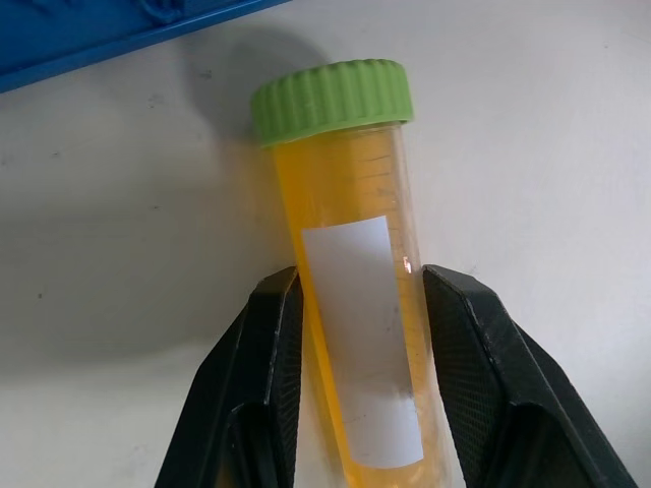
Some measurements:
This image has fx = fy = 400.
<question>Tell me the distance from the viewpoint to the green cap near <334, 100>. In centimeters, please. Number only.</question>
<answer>8.1</answer>
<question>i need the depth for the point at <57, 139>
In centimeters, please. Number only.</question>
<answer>8.9</answer>
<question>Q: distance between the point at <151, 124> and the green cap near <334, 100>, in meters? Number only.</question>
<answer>0.045</answer>
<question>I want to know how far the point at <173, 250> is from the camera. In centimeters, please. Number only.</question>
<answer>9.7</answer>
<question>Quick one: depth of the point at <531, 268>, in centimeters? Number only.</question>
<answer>13.2</answer>
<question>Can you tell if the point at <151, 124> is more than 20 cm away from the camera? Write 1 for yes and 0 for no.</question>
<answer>0</answer>
